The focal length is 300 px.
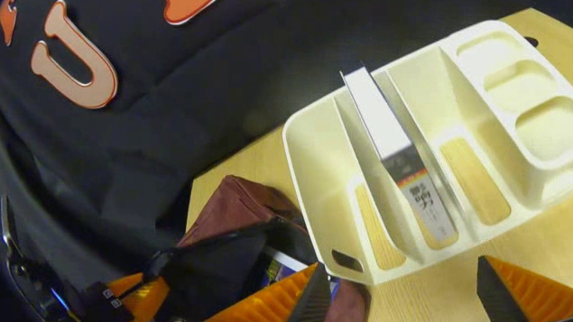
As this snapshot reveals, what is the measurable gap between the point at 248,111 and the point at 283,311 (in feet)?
2.001

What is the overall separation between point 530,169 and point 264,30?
1.603ft

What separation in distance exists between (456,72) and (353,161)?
0.766 ft

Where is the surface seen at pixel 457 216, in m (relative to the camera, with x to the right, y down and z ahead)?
(0.229, 0.093, 0.342)

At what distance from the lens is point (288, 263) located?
1.458ft

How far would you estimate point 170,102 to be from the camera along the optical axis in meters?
0.619

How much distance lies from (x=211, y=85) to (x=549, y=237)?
671 millimetres

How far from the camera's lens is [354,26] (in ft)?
1.642

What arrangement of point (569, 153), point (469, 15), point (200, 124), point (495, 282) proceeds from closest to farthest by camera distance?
point (495, 282) < point (569, 153) < point (469, 15) < point (200, 124)

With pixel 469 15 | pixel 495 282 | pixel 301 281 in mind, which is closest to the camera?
pixel 495 282

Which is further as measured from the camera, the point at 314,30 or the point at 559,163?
the point at 314,30

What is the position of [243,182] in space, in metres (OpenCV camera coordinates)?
(-0.080, 0.044, 0.521)

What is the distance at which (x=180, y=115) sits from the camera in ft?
2.159

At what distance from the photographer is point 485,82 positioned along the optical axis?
0.263 metres

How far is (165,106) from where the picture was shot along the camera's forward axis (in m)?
0.627

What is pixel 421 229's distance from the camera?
367 millimetres

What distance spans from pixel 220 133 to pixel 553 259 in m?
0.733

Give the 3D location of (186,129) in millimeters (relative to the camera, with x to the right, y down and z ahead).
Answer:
(-258, -82, 697)

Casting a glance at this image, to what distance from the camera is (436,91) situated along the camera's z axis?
0.369 meters

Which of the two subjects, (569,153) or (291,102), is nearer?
(569,153)

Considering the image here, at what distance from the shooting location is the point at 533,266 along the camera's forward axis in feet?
0.774

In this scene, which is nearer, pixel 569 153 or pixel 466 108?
pixel 569 153

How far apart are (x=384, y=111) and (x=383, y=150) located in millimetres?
46
